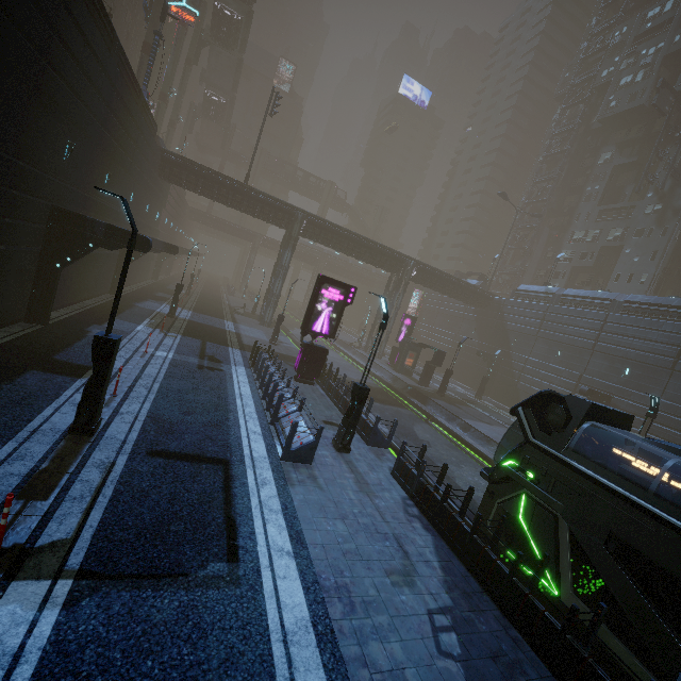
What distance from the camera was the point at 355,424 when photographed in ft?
39.4

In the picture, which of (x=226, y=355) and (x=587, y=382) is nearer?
(x=226, y=355)

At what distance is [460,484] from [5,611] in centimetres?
1527

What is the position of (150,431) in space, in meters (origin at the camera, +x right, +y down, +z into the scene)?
(-5.21, 2.50, 9.34)

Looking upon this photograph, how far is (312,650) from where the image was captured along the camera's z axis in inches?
201

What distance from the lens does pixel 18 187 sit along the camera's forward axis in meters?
11.2

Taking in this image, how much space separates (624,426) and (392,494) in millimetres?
6577

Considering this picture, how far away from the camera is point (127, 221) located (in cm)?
2450

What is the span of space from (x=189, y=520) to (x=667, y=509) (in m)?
9.15

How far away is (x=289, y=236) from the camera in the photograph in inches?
1336

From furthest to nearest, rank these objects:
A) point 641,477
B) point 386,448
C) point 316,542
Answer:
point 386,448
point 641,477
point 316,542

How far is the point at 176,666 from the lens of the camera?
4.34 metres

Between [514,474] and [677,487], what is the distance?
10.8 feet

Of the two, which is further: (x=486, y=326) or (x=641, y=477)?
(x=486, y=326)

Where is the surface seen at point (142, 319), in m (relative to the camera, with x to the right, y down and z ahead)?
(-12.22, -1.28, 20.97)

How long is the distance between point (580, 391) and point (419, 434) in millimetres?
16410

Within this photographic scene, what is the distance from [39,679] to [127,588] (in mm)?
1281

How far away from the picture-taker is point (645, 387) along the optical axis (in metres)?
27.2

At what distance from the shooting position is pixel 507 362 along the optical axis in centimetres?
3931

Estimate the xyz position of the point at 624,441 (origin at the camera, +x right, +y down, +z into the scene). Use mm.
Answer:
(7651, 2713, 9188)

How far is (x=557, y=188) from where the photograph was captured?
54750 millimetres

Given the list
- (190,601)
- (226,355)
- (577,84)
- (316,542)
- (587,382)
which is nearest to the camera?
(190,601)

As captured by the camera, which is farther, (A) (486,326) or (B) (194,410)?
(A) (486,326)
